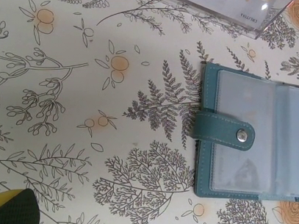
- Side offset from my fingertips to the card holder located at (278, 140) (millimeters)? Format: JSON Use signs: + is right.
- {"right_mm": 89}
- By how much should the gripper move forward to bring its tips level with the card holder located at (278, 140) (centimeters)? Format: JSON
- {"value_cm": 13.3}
